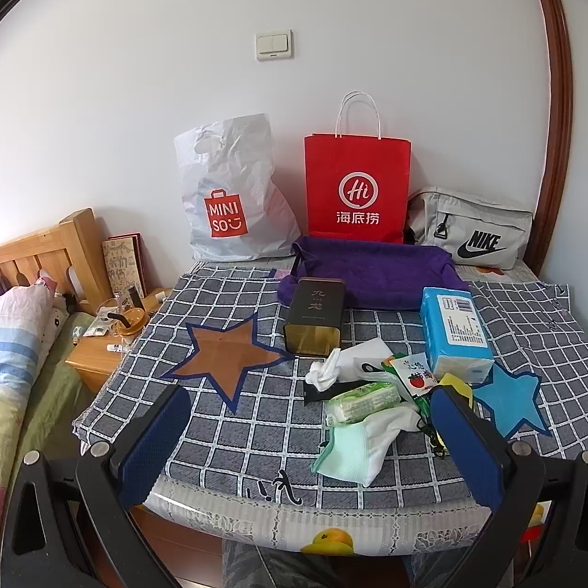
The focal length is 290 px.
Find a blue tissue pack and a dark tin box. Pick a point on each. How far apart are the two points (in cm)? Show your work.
Blue tissue pack: pixel (456, 332), depth ≈ 37.2 cm
Dark tin box: pixel (316, 315), depth ≈ 40.0 cm
Gap in the image plane ≈ 20.1 cm
Depth gap = 40.0 - 37.2 = 2.8 cm
Distance = sqrt(gap in the image plane^2 + depth gap^2) = sqrt(20.1^2 + 2.8^2) = 20.3 cm
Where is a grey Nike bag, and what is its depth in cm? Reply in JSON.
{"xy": [474, 229], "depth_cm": 58.8}
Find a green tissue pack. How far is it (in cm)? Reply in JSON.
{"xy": [363, 402], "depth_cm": 28.9}
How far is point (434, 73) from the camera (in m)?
0.491
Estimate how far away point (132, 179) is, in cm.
68.9
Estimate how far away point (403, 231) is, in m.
0.670
